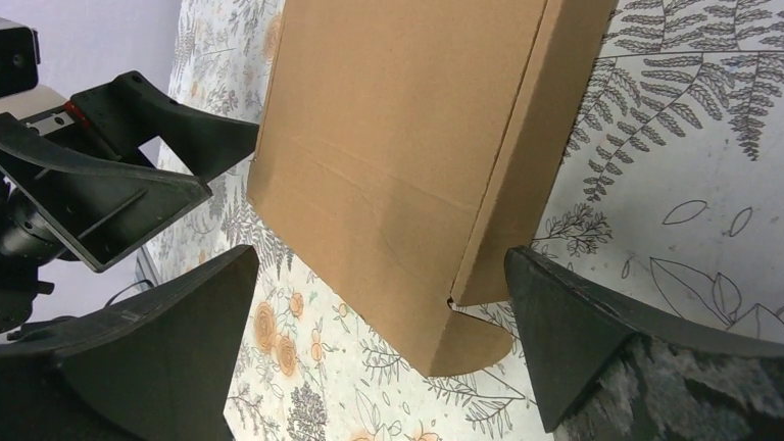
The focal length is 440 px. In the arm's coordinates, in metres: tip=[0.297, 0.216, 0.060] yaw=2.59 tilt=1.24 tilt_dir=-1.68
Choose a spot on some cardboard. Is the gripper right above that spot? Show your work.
Cardboard: at (440, 42)
Where the gripper would land: (432, 256)
Error right in the picture ≈ 0.008 m
Error up in the picture ≈ 0.081 m
Picture right, in the arm's axes = (cos(yaw), sin(yaw)) = (cos(2.59), sin(2.59)) = (-0.852, 0.524)
Picture up, in the arm's axes = (-sin(yaw), cos(yaw)) = (-0.524, -0.852)
Move = error right × picture right + error up × picture up = 0.008 × (-0.852, 0.524) + 0.081 × (-0.524, -0.852) = (-0.049, -0.065) m
Target = tip + move = (0.297, 0.216) + (-0.049, -0.065) = (0.248, 0.151) m
Distance to move = √((-0.049)² + (-0.065)²) = 0.081 m
Lined up (within 0.02 m)? 0.081 ≥ 0.02, so no
